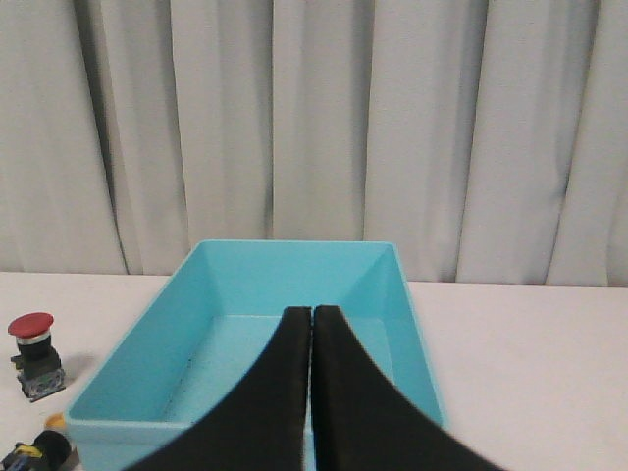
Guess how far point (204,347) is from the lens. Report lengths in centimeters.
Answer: Approx. 53.8 cm
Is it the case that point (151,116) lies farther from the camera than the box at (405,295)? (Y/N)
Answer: Y
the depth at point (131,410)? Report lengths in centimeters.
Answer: Approx. 38.5 cm
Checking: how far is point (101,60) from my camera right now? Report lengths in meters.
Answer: Approx. 0.617 m
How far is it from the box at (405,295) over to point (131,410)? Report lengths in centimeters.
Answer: Approx. 25.2 cm
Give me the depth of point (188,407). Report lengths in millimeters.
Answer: Approx. 448 mm
